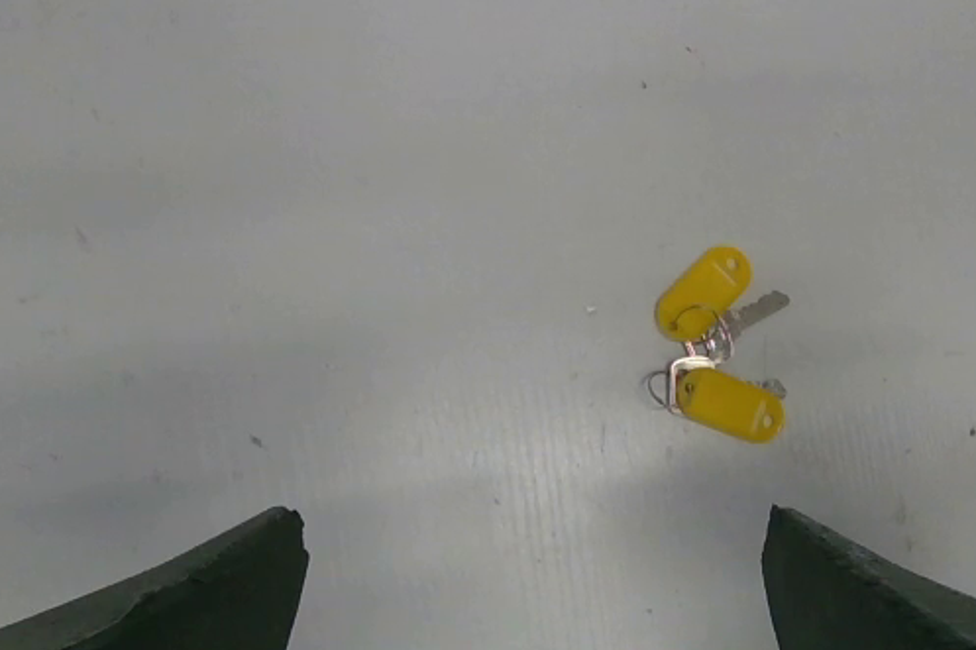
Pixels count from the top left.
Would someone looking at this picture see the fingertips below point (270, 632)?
No.
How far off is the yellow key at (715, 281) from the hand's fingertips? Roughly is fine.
I'd put it at 8 inches.
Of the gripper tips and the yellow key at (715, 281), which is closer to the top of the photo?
The yellow key at (715, 281) is closer to the top edge than the gripper tips.
